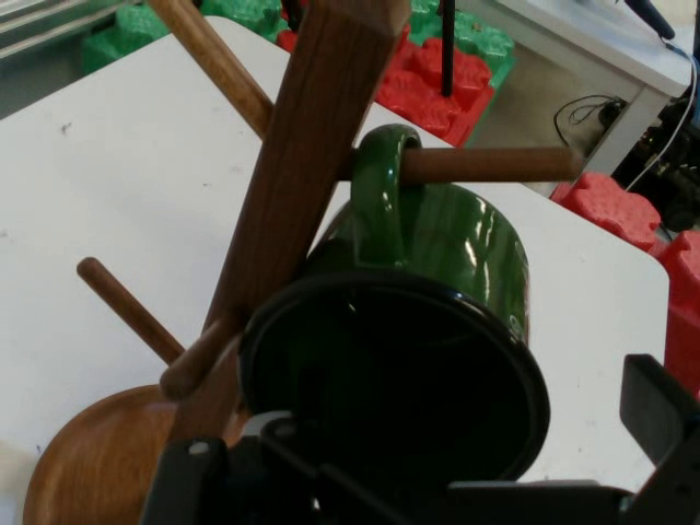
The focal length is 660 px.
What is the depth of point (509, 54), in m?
1.153
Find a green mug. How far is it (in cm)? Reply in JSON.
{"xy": [392, 349], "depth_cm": 24.4}
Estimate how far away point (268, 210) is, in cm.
20.0
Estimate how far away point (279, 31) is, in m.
1.000
